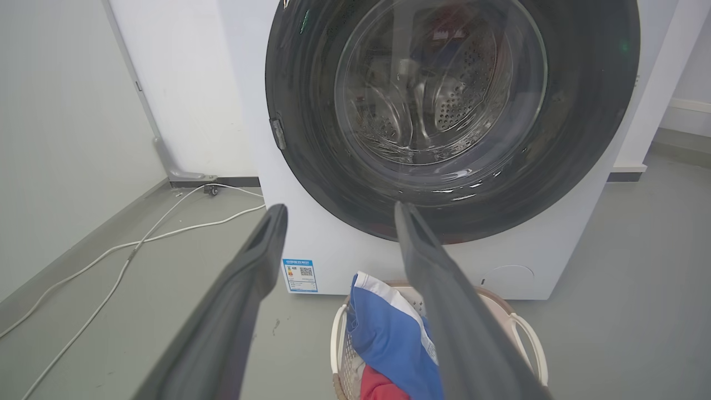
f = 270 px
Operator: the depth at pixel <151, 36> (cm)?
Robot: 90.1 centimetres
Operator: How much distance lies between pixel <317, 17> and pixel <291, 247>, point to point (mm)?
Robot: 424 millimetres
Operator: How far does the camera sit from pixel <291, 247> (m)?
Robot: 0.583 metres
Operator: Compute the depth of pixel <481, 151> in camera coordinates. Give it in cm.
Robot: 47.0 centimetres
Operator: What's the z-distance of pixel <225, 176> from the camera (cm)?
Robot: 120.5 centimetres
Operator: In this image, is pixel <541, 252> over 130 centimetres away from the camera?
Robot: no
